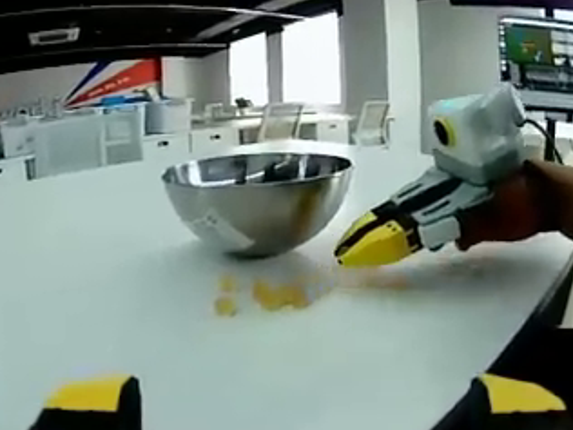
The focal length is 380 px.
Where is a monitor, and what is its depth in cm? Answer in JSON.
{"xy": [550, 57], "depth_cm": 88.3}
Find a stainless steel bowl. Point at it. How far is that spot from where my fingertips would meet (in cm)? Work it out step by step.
Where the fingertips would meet: pixel (300, 347), depth ≈ 12.4 cm
Stainless steel bowl: pixel (251, 202), depth ≈ 31.6 cm
Forward = object depth - fingertip depth = 31.6 - 12.4 = 19.2 cm
Right of the fingertips ≈ -4.4 cm
Down from the fingertips ≈ -4.8 cm
Distance = sqrt(forward^2 + right^2 + down^2) = sqrt(19.2^2 + (-4.4)^2 + (-4.8)^2) = 20.3 cm
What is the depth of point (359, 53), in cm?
465.1
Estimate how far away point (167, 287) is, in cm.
32.6
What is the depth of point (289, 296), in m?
0.309
